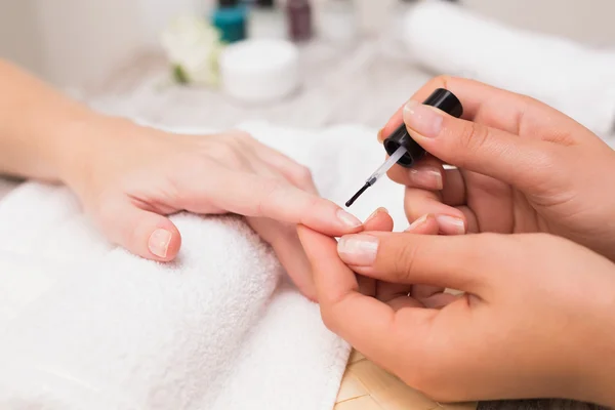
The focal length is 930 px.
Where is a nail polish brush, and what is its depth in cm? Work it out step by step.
Location: (407, 144)
Endpoints: (347, 206), (453, 94)
Span in pixels = sqrt((453 - 347)^2 + (206 - 94)^2) = 154 px
Physical span: about 6.5 cm
Depth = focal length * physical span / span in pixels = 930 * 6.5 / 154 = 39.3 cm
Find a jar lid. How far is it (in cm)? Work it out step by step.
Location: (259, 70)
Endpoints: (220, 74), (298, 66)
Span in pixels = sqrt((298 - 220)^2 + (74 - 66)^2) = 78 px
Physical span: about 5.4 cm
Depth = focal length * physical span / span in pixels = 930 * 5.4 / 78 = 64.4 cm
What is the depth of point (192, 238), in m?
0.387
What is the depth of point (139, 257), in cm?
37.4
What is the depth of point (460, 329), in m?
0.333
